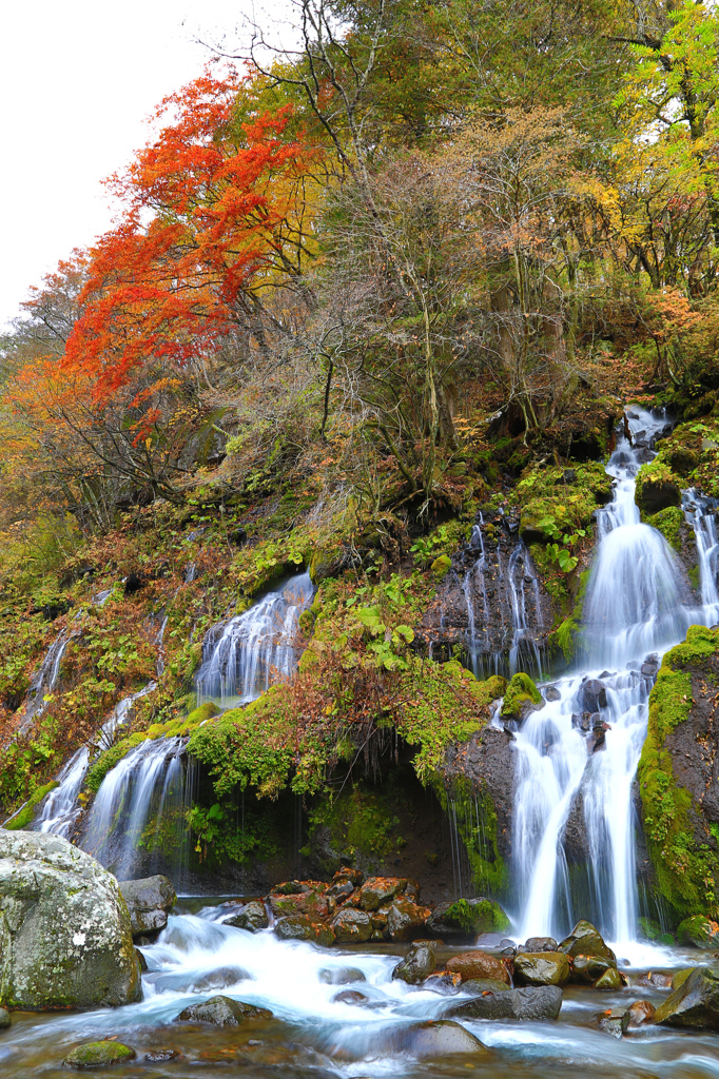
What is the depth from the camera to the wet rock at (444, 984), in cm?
524.2
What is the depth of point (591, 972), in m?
5.094
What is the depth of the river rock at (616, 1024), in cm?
439.5
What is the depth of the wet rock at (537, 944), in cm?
556.6
